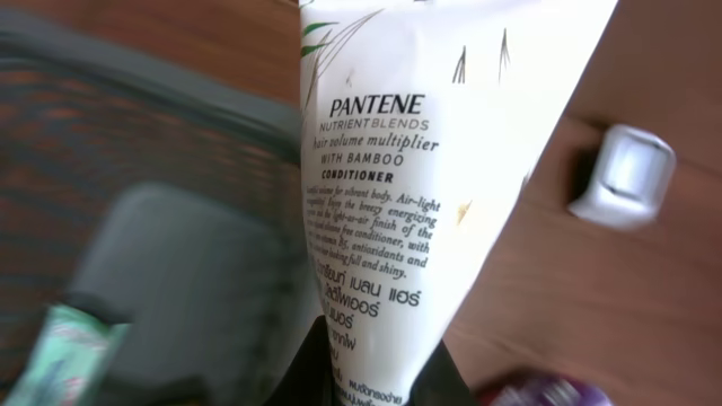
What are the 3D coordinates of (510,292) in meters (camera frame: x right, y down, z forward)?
(0.212, 0.127, 0.524)

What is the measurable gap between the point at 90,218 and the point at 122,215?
1.37 inches

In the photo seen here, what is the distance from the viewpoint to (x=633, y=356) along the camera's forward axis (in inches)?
20.76

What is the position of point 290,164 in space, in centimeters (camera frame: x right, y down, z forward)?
(-9.7, -5.4, 49.5)

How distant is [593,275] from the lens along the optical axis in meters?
0.548

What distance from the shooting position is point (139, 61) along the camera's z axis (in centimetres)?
50.8

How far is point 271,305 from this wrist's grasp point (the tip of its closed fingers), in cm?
37.8

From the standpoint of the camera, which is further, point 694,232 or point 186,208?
point 694,232

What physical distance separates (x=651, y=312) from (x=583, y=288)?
0.375ft

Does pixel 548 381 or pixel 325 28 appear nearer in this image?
pixel 325 28

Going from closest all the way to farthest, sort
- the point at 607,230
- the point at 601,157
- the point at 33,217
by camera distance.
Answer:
the point at 33,217, the point at 601,157, the point at 607,230

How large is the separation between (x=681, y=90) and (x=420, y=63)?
0.617 meters

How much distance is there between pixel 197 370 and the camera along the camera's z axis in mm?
419

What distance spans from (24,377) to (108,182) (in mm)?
222

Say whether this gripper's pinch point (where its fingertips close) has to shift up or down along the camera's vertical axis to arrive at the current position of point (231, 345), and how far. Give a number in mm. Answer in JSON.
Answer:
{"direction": "down", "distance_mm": 133}

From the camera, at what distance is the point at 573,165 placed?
588mm

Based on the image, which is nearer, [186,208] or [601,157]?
[186,208]

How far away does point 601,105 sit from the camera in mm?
568

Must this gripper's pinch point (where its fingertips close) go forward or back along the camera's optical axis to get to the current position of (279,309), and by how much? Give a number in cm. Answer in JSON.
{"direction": "forward", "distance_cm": 35.0}

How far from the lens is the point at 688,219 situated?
1.956 ft

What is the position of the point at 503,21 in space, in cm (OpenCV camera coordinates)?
(2.6, -3.3, 6.6)

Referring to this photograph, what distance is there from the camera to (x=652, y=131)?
0.581 m

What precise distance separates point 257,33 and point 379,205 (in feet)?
1.931

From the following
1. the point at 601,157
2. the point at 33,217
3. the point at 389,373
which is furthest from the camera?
the point at 601,157

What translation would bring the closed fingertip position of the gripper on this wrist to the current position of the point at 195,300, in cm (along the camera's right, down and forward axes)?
(-19.8, 8.1, 34.0)

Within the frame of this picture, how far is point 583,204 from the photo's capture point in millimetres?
531
